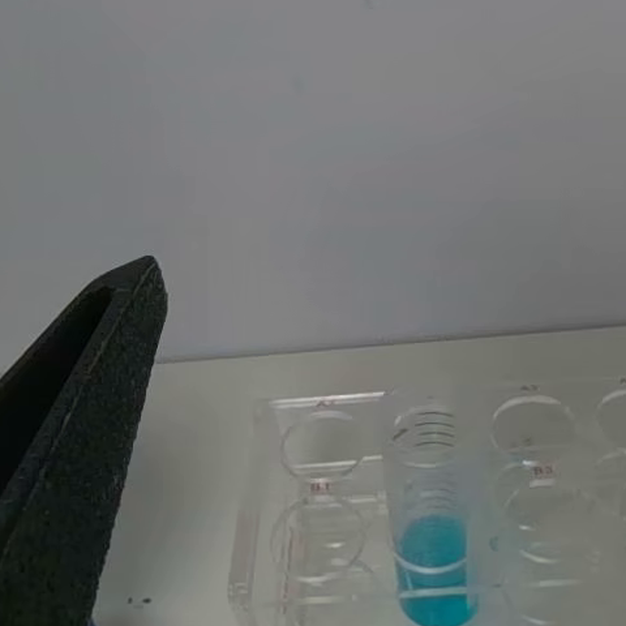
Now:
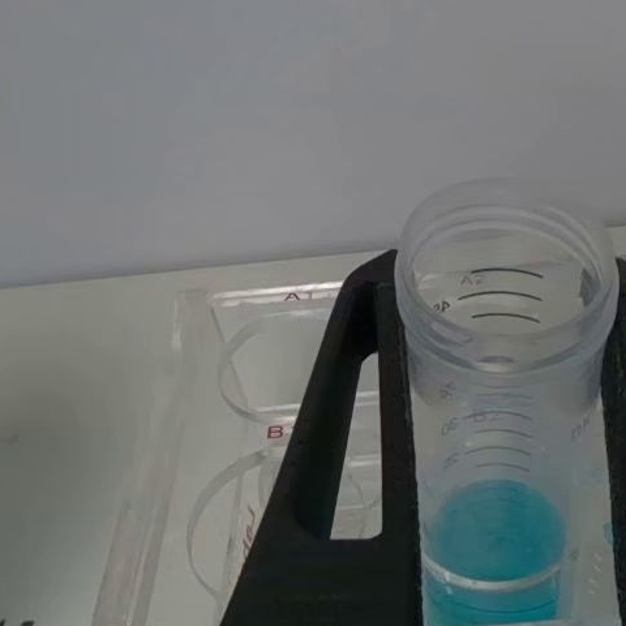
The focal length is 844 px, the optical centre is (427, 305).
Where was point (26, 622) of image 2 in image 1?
[146, 599]
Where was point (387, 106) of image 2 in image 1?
[378, 254]
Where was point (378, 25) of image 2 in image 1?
[373, 207]
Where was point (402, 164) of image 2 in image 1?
[387, 290]
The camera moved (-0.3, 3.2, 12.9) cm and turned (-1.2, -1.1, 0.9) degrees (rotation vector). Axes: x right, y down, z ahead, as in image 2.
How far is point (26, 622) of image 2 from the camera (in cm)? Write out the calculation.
In image 1: (146, 599)
Lens distortion: small
Without the rotation = (146, 599) rotated by (1.2, 1.1, -0.9) degrees = (170, 582)
Disparity in x = 170 − 26 = 144 px
Pixels from centre = 170 − 427 = -257 px
Depth = (focal length × move right − pixels from centre × move ahead) / disparity = (844 × (-0.3) − (-257) × 12.9) / 144 = (-253.2 − (-3315.3)) / 144 = 3062.1 / 144 = 21.3 cm
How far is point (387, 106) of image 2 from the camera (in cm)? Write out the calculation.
In image 1: (378, 254)
Lens distortion: small
Without the rotation = (378, 254) rotated by (1.2, 1.1, -0.9) degrees = (393, 237)
Disparity in y = 237 − 106 = 131 px
Pixels from centre = 237 − 305 = -68 px
Depth = (focal length × move down − pixels from centre × move ahead) / disparity = (844 × 3.2 − (-68) × 12.9) / 131 = (2700.8 − (-877.2)) / 131 = 3578 / 131 = 27.3 cm
